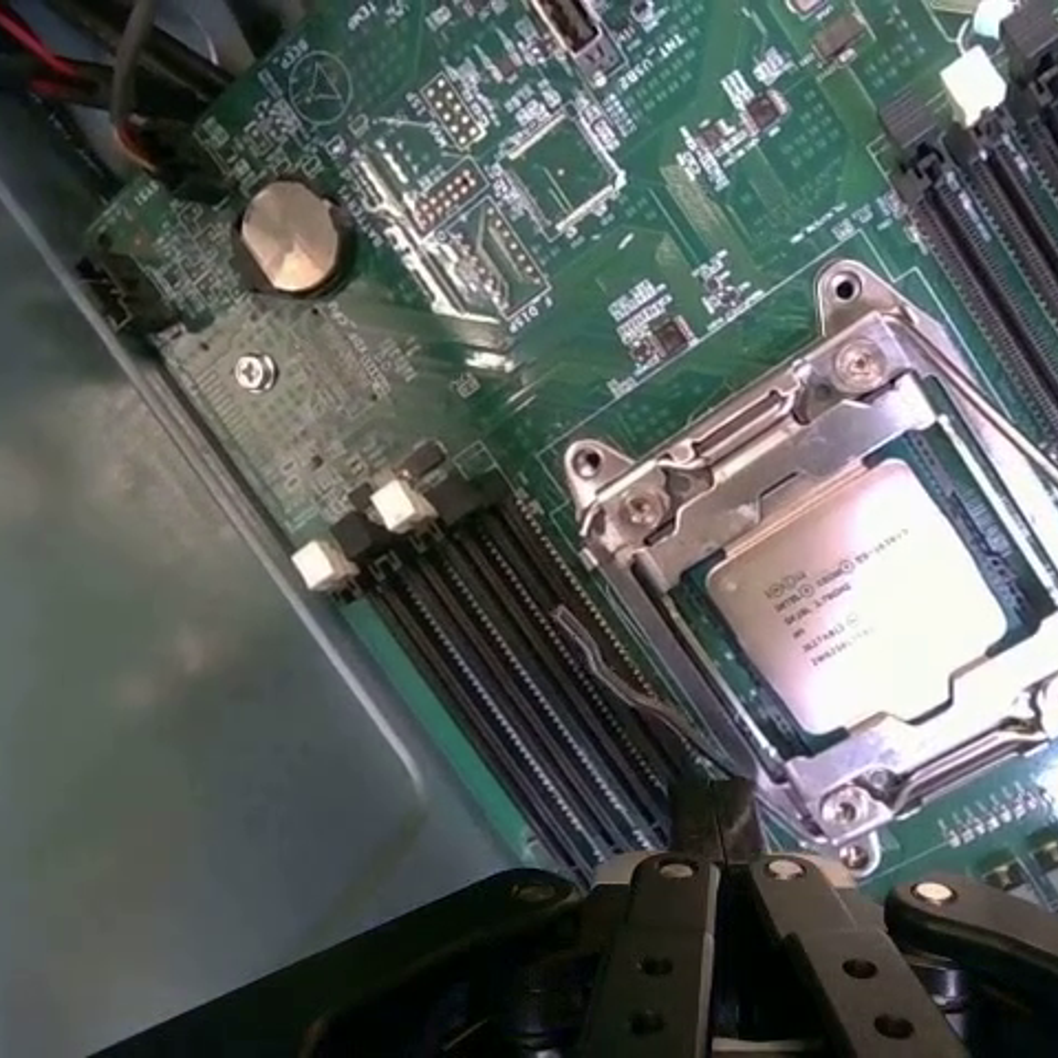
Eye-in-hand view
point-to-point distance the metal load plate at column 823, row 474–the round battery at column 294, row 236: 10.7 cm
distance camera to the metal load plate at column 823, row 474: 15.1 cm
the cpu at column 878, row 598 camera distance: 15.4 cm
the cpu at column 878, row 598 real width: 4.2 cm
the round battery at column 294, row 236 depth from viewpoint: 16.1 cm
